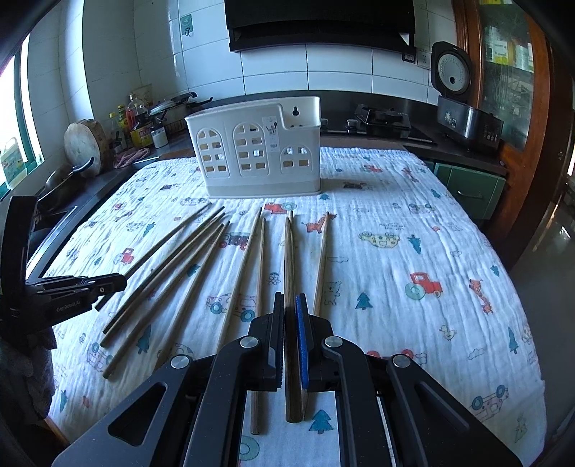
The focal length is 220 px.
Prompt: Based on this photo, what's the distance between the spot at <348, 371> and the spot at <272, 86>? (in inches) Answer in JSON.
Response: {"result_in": 47.7}

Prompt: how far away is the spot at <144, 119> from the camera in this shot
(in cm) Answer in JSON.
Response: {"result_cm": 74.4}

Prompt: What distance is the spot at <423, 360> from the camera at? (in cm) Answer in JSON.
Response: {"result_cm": 13.8}

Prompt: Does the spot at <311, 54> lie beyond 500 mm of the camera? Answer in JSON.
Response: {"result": true}

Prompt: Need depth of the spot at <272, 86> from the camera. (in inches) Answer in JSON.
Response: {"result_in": 36.2}

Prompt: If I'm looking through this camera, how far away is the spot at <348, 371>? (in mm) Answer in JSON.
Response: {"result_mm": 63}

